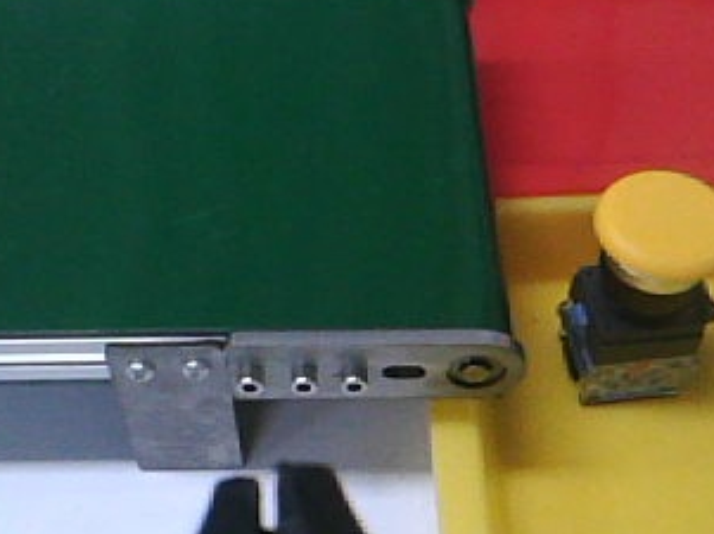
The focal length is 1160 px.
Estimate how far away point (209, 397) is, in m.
0.333
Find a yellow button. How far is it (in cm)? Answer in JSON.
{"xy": [665, 226], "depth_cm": 32.1}
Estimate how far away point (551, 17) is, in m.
0.492
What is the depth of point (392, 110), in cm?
36.4
